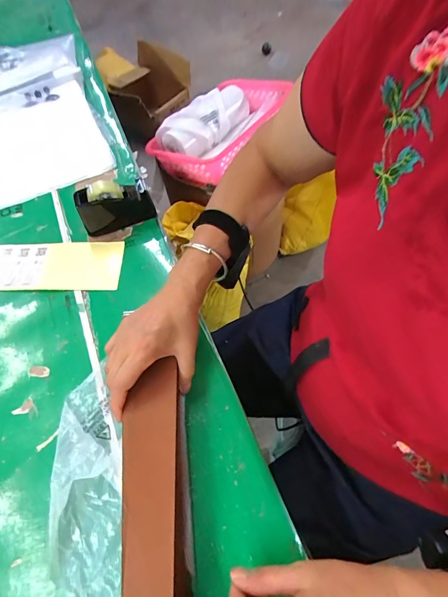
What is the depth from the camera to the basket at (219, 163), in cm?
89.1
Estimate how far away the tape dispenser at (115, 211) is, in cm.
54.8
